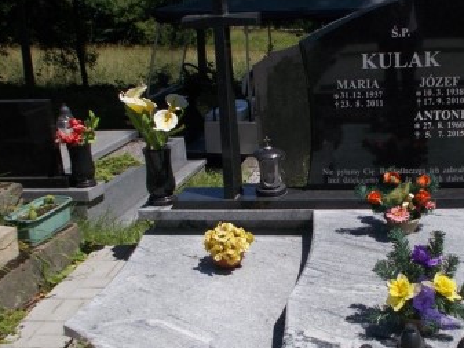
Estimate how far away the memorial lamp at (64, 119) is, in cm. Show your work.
Endpoints: (66, 104), (59, 133)
Physical size ≈ 20.4 cm
Size in the image = √((66 - 59)² + (133 - 104)²) = 30 px
Focal length ≈ 660 px
Depth = focal length · physical size / size in the image = 660 · 20.4 / 30 = 448.8 cm
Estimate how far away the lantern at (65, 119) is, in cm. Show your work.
Endpoints: (66, 104), (58, 132)
Physical size ≈ 20.0 cm
Size in the image = √((66 - 58)² + (132 - 104)²) = 29 px
Depth = focal length · physical size / size in the image = 660 · 20.0 / 29 = 455.2 cm
